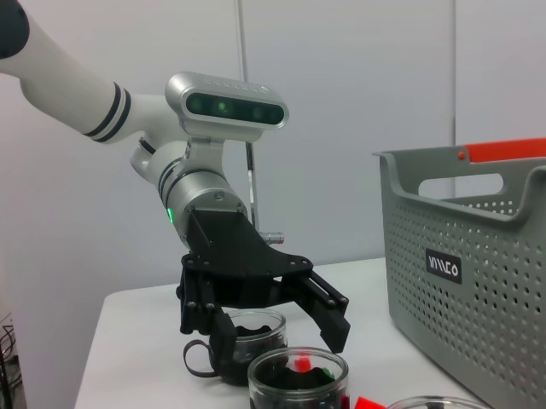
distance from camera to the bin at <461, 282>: 421 millimeters
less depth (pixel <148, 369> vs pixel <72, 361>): Pixel <148, 369>
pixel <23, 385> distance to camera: 841 millimeters
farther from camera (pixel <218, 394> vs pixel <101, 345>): Pixel <101, 345>
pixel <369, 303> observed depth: 667 millimeters
